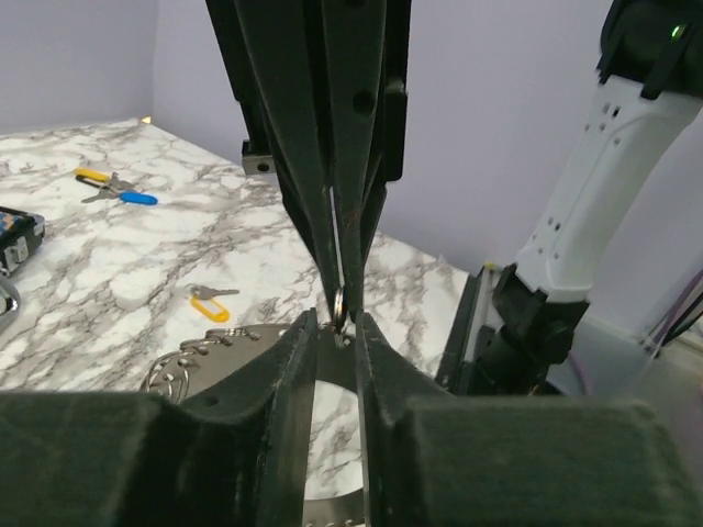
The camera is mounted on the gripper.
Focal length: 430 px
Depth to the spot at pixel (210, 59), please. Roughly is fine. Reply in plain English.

The spot at pixel (210, 59) has a depth from the camera of 80 centimetres.

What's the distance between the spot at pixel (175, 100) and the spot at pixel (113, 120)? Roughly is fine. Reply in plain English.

Straight-line distance, the spot at pixel (175, 100) to the spot at pixel (113, 120): 12 centimetres.

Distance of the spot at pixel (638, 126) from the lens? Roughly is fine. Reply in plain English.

In camera coordinates, the spot at pixel (638, 126) has a depth of 32 centimetres.

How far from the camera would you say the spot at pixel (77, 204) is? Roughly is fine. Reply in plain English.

The spot at pixel (77, 204) sits 55 centimetres from the camera.

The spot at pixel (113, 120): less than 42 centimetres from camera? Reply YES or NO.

NO.

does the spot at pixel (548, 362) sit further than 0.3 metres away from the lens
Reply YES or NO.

YES.

